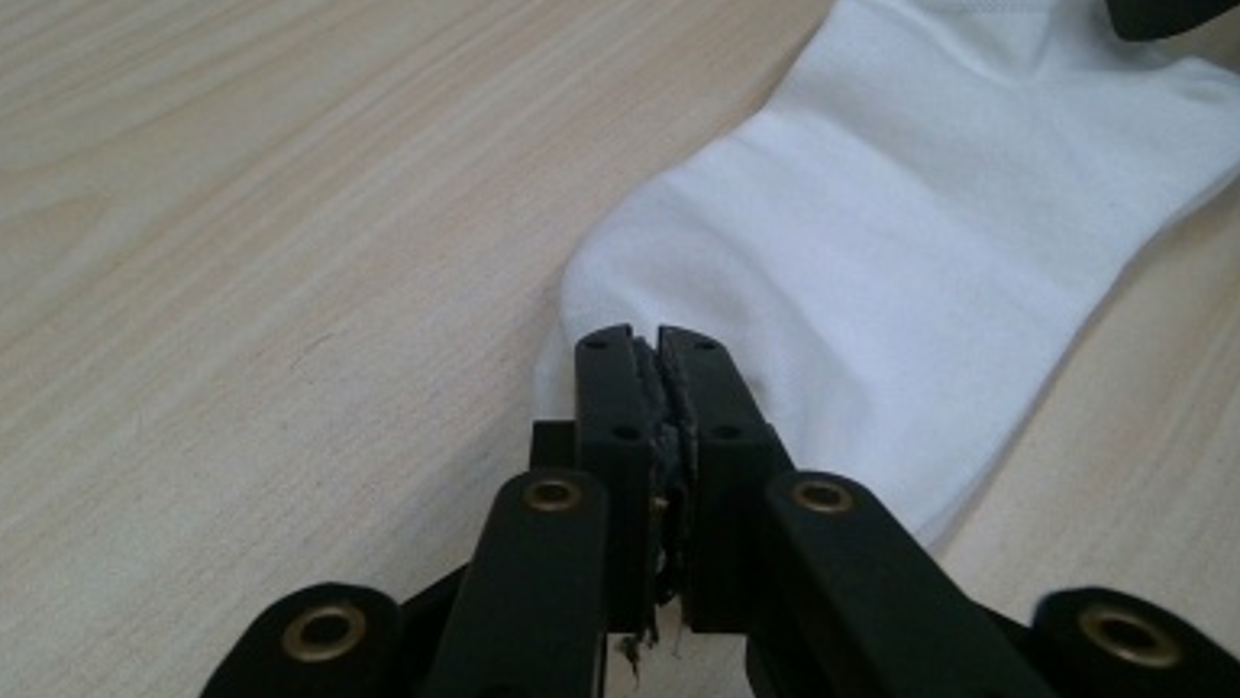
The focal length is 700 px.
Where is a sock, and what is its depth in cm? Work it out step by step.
Pixel: (934, 208)
Opposite edges: (743, 123), (1051, 374)
Size in pixels = sqrt((1051 - 743)^2 + (374 - 123)^2) = 397 px
Physical size ≈ 7.9 cm
Depth = focal length * physical size / size in pixels = 700 * 7.9 / 397 = 13.9 cm
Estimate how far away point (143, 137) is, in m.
0.154
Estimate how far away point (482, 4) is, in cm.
18.1
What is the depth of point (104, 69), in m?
0.163
